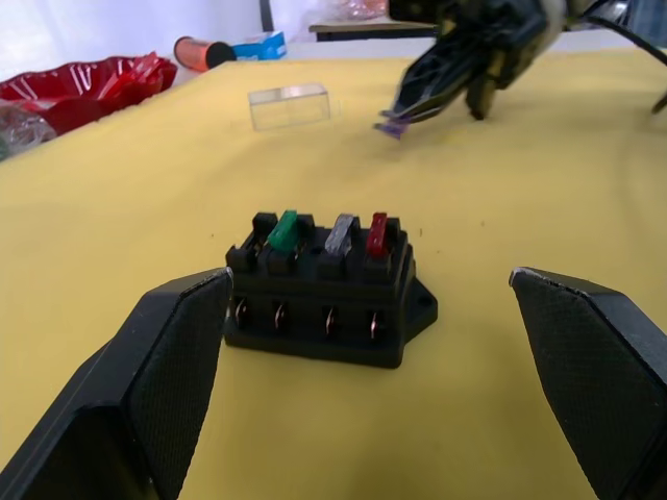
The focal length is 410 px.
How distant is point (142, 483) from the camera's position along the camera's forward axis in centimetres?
6.1

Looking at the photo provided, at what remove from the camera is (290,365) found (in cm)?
13.9

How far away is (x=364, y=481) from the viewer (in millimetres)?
102

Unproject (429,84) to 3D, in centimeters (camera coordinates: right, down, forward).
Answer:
(5.8, -9.4, 23.9)

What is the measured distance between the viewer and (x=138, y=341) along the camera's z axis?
0.064m

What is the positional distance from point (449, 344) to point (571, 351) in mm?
62

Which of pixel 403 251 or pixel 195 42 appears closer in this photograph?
pixel 403 251

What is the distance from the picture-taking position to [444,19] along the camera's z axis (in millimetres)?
264

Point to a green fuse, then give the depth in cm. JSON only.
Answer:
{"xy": [283, 230], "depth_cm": 14.1}

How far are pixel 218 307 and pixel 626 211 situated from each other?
0.190 metres

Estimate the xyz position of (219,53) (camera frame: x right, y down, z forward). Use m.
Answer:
(-0.165, -0.291, 0.619)

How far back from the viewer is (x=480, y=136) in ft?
0.882

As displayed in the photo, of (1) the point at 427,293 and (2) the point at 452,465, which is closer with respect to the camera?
(2) the point at 452,465

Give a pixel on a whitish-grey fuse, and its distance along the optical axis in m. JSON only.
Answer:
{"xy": [339, 234], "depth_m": 0.140}

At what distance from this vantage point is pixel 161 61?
0.536 metres

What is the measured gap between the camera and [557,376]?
0.082 meters

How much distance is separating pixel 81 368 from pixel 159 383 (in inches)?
0.45

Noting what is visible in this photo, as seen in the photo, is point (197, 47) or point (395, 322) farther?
point (197, 47)

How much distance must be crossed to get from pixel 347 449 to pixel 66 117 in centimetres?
44.1

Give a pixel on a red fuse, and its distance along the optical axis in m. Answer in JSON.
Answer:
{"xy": [377, 234], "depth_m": 0.133}
